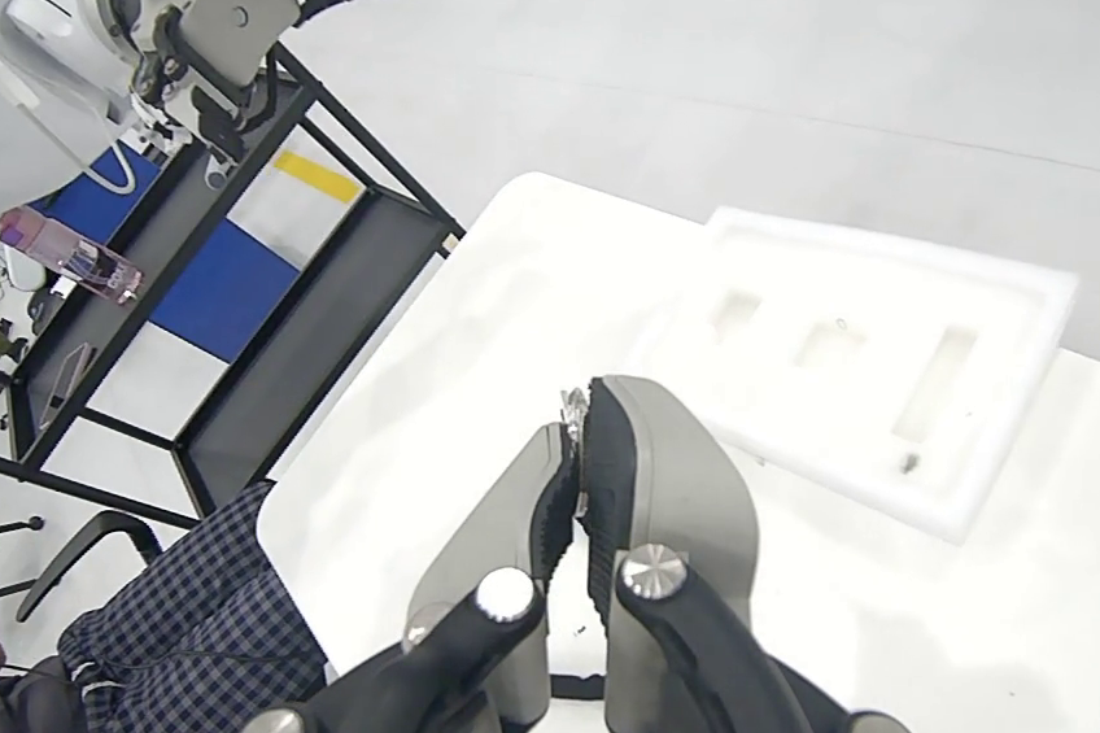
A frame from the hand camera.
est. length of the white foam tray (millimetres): 299
